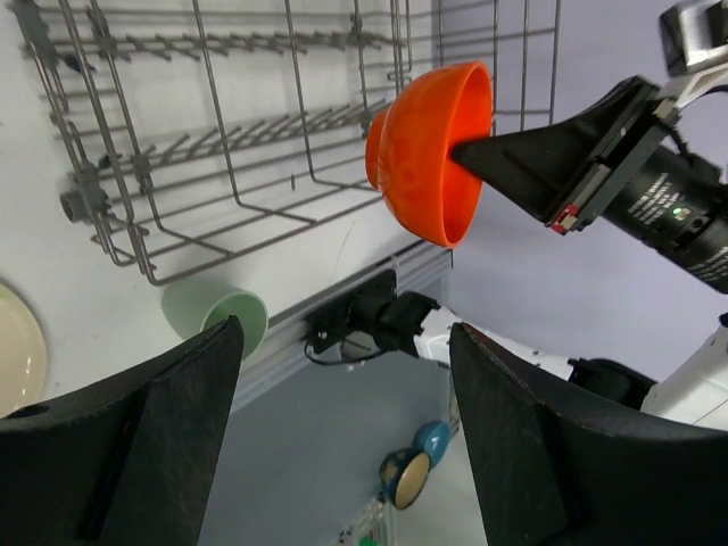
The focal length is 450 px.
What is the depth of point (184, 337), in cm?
43.8
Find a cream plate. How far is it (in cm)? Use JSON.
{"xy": [24, 357], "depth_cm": 39.0}
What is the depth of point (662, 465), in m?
0.046
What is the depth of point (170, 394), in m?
0.096
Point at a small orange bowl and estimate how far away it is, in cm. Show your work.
Pixel: (444, 108)
Edges: (414, 233), (439, 68)
Size in pixels = sqrt((439 - 414)^2 + (233 - 68)^2) = 167 px
True size: about 9.2 cm
Distance from the camera = focal length * true size / size in pixels = 450 * 9.2 / 167 = 24.8 cm
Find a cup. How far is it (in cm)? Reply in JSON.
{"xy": [196, 304], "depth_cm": 43.0}
